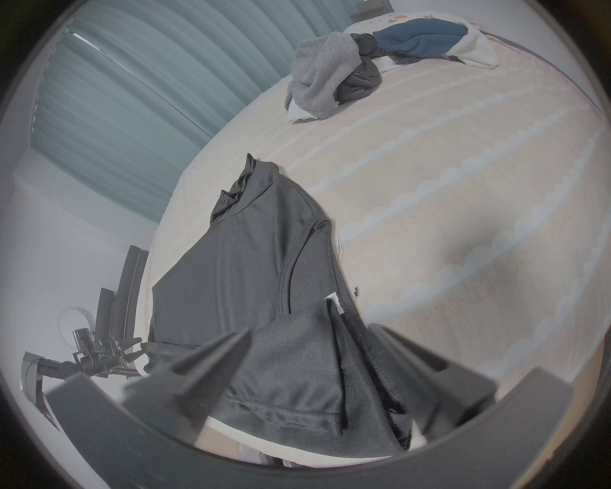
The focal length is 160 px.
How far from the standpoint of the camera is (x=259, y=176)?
274mm

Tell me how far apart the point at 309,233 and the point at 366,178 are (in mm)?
88

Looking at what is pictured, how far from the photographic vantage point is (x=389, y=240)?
13.4 centimetres

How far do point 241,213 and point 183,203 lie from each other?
1.957 feet

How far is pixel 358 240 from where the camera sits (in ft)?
0.492

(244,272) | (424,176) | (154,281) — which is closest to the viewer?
(424,176)

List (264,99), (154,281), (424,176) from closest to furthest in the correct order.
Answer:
(424,176), (154,281), (264,99)

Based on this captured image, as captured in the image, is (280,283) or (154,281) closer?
(280,283)

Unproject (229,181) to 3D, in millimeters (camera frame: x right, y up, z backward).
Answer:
(-192, 161, -381)

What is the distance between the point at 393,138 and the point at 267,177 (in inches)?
7.56

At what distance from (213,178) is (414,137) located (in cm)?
55.7

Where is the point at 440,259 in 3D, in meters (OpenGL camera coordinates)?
(0.104, -0.011, -0.105)

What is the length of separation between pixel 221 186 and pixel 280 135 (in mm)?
204

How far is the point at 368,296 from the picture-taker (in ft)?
0.417

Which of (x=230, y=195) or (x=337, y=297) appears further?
(x=230, y=195)

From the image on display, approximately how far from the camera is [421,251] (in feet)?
0.380

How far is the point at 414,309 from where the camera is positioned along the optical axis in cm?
10.4

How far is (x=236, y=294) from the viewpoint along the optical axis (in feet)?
0.660

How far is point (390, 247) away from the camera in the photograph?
13.1 cm

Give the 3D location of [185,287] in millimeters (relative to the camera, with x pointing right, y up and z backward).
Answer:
(-259, -91, -302)

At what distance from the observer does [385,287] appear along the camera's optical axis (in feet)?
0.401

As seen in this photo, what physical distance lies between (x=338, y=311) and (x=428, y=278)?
7.7cm

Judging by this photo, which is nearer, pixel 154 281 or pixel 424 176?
pixel 424 176
